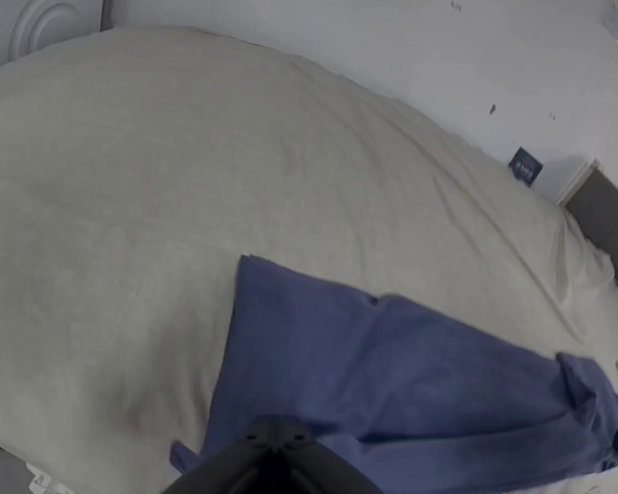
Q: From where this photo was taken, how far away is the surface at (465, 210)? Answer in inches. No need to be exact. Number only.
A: 20
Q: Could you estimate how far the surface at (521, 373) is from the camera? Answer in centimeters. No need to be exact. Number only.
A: 28
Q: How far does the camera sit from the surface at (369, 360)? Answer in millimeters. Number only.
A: 222
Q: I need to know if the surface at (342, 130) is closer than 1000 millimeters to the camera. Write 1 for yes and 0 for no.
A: 1
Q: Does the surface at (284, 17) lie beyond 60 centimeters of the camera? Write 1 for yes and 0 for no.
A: 1
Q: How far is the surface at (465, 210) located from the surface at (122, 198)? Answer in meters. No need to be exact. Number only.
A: 0.52
